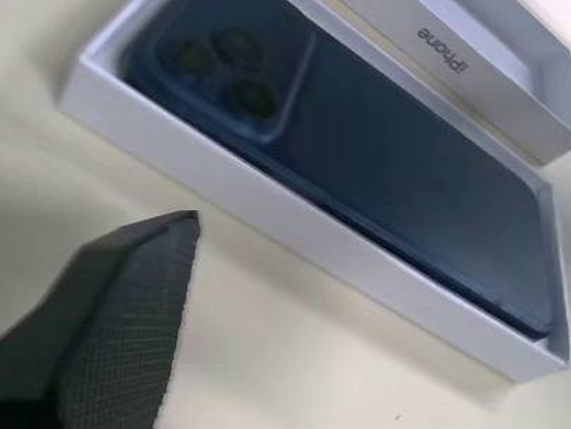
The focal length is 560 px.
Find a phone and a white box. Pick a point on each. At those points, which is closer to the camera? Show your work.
Phone: at (229, 58), depth ≈ 16.3 cm
White box: at (97, 98), depth ≈ 14.0 cm
Comparison: 14.0 < 16.3
Answer: white box
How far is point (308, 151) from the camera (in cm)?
16.3
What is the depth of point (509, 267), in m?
0.197
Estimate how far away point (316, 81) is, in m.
0.185
